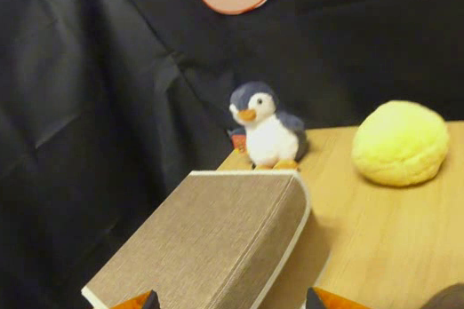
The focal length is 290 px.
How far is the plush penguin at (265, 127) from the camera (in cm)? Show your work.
Actual size ≈ 11.9 cm
Endpoints: (246, 135), (294, 116)
Size in the image = √((294 − 246)² + (135 − 116)²) = 52 px
Distance = focal length × actual size ÷ size in the image = 290 × 11.9 ÷ 52 = 66.4 cm
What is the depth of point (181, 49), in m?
0.963
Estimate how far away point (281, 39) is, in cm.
70.7
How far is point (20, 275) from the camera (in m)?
0.747
